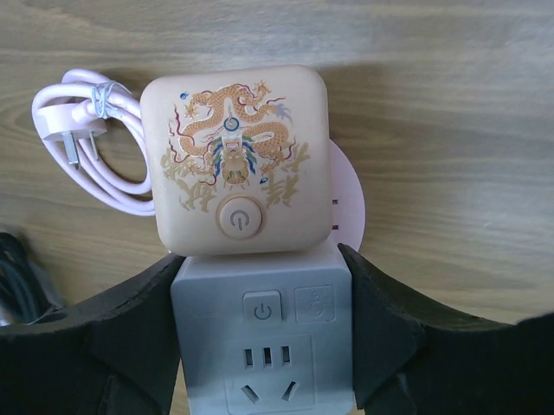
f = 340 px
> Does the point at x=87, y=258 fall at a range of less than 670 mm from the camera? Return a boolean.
true
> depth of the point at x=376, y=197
187 mm
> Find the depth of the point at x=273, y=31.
172 mm
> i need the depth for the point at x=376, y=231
195 mm
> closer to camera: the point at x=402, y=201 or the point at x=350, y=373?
the point at x=350, y=373
